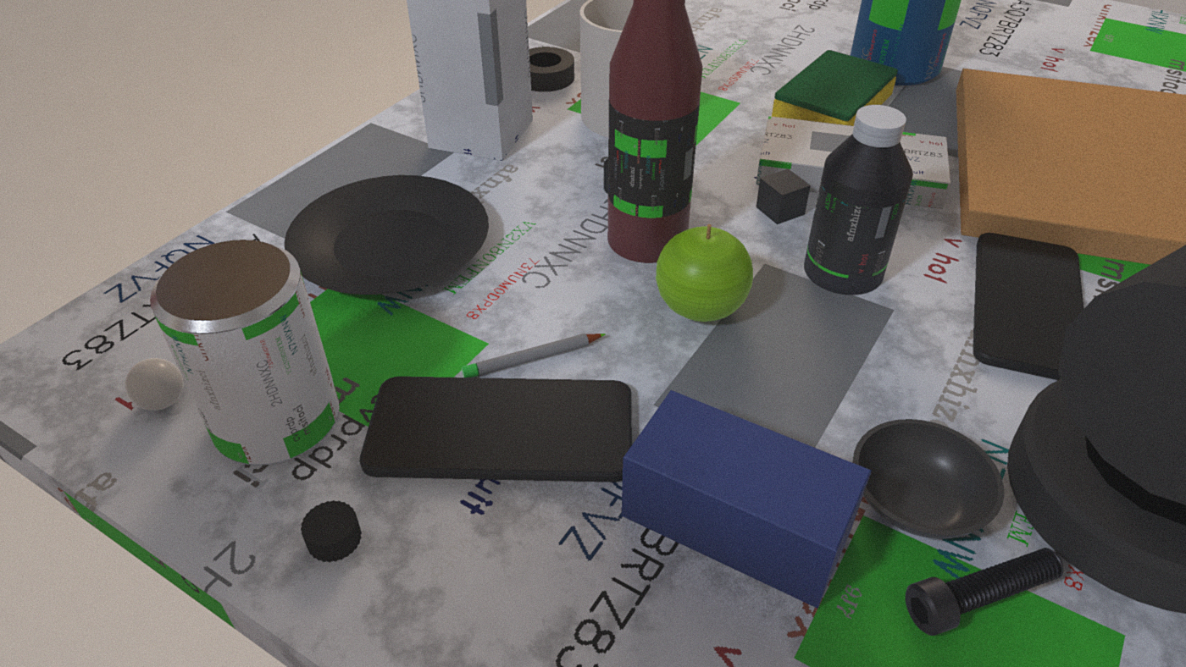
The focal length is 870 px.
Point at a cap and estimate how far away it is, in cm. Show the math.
Location: (331, 531)
Edge pixels: (321, 503), (340, 559)
Apparent span = √((340 - 321)² + (559 - 503)²) = 59 px
Actual span ≈ 3.1 cm
Distance from the camera = focal length × actual span / apparent span = 870 × 3.1 / 59 = 45.7 cm
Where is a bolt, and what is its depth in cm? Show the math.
Location: (977, 589)
Edge pixels: (910, 614), (1060, 560)
Apparent span = √((1060 - 910)² + (614 - 560)²) = 159 px
Actual span ≈ 8.0 cm
Distance from the camera = focal length × actual span / apparent span = 870 × 8.0 / 159 = 43.8 cm
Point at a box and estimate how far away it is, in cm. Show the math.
Location: (743, 495)
Edge pixels: (630, 448), (845, 539)
Apparent span = √((845 - 630)² + (539 - 448)²) = 233 px
Actual span ≈ 11.1 cm
Distance from the camera = focal length × actual span / apparent span = 870 × 11.1 / 233 = 41.4 cm
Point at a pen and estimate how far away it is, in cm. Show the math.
Location: (529, 355)
Edge pixels: (463, 373), (605, 334)
Apparent span = √((605 - 463)² + (373 - 334)²) = 147 px
Actual span ≈ 9.6 cm
Distance from the camera = focal length × actual span / apparent span = 870 × 9.6 / 147 = 56.8 cm
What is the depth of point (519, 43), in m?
0.716
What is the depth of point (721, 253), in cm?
54.9
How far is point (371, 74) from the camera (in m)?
2.824
